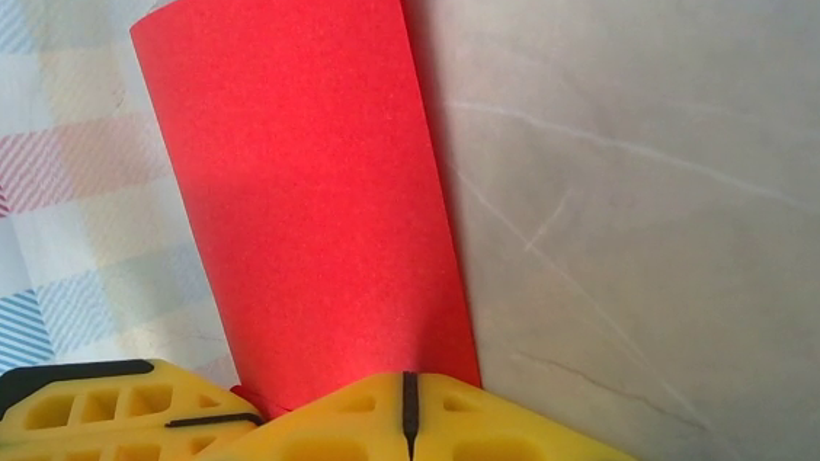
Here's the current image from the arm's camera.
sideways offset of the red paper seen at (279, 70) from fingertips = Left 0.9 in
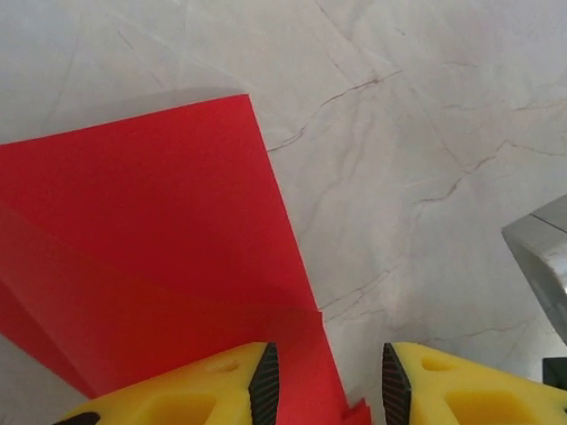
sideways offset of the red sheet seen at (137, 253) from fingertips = Left 1.7 in
